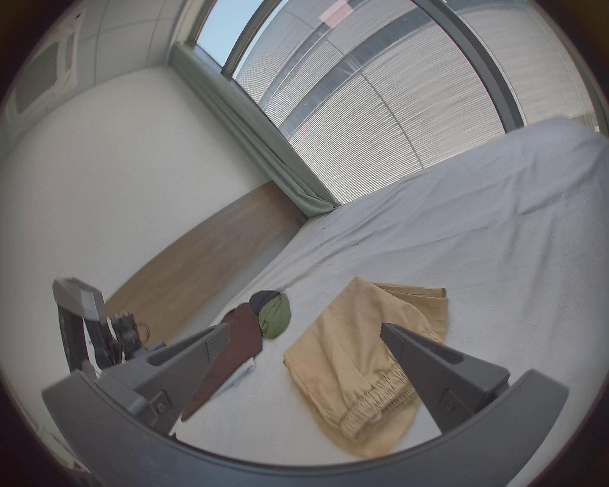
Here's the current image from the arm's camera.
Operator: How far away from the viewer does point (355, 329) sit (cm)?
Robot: about 24.5 cm
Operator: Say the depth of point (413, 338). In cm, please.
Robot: about 6.7 cm
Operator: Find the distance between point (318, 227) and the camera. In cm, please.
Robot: about 103.9 cm
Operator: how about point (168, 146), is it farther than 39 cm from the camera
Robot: yes
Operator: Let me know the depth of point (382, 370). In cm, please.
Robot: about 16.3 cm
